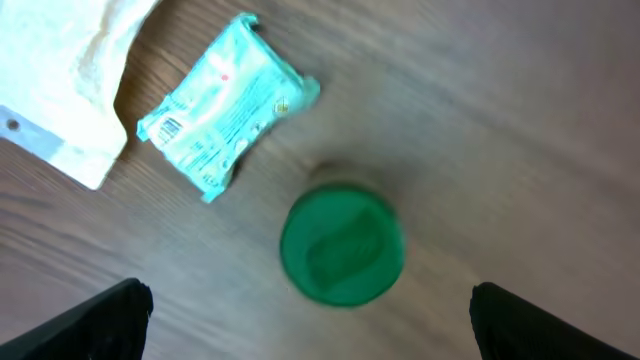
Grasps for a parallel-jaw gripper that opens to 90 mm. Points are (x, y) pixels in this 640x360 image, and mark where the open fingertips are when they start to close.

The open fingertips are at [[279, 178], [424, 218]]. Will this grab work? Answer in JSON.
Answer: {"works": true}

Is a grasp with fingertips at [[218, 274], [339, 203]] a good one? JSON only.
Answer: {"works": false, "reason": "finger_hits_object"}

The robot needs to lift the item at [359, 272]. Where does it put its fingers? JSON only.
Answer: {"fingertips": [[270, 228], [415, 233]]}

